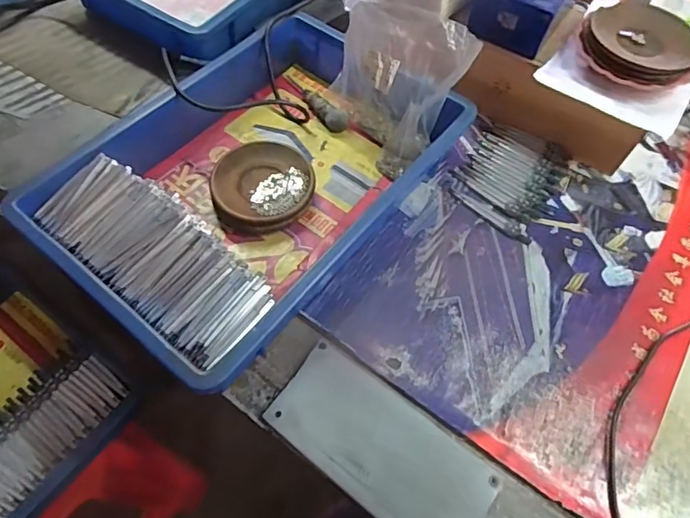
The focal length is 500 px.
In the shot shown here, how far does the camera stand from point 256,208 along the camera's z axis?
1.779ft

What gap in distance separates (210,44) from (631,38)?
500 millimetres

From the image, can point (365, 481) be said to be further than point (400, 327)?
No

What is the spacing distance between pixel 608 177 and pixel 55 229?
0.629 meters

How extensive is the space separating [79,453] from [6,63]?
532 millimetres

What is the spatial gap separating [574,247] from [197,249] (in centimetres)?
41.3

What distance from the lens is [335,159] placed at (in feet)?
2.000

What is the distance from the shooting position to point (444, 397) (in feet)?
1.540

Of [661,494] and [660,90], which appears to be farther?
[660,90]

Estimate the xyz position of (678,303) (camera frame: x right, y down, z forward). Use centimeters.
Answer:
(35.4, 4.7, 54.1)

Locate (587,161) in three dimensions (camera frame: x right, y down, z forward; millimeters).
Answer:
(302, -122, 628)

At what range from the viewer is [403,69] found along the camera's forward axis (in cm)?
56.8

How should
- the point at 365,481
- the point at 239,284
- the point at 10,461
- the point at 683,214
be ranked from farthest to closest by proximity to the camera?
the point at 683,214 → the point at 10,461 → the point at 239,284 → the point at 365,481

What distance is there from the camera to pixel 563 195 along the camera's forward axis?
0.607 metres

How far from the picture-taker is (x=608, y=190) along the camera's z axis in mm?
615

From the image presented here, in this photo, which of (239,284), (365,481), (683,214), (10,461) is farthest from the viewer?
(683,214)

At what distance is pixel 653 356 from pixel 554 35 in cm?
38.4

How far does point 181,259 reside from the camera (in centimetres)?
46.6

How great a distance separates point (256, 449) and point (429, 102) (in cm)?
71.5

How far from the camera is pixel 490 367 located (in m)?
0.489

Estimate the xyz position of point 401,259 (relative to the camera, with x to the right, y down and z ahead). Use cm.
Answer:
(6.1, 0.1, 54.9)

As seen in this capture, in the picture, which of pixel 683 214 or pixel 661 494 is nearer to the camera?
pixel 661 494

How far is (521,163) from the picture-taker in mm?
625
